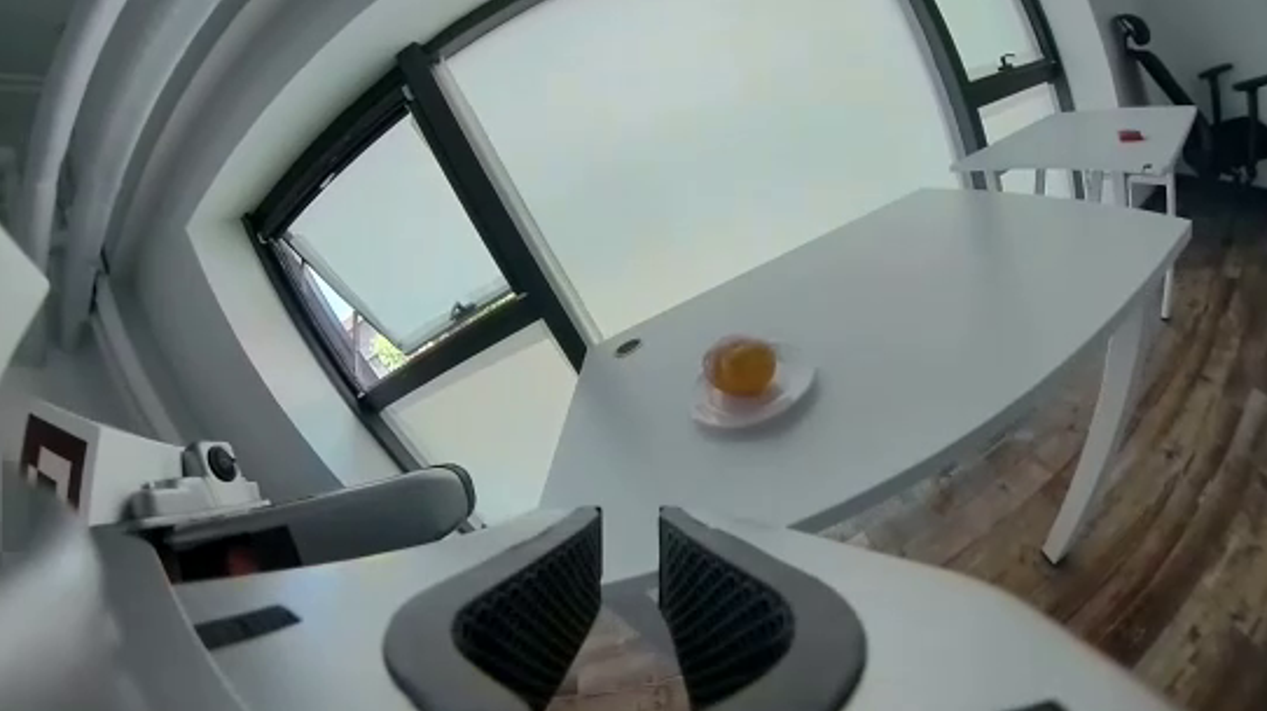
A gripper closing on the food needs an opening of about 7.4 centimeters.
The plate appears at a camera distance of 38.0 centimeters.
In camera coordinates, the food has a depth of 34.7 centimeters.
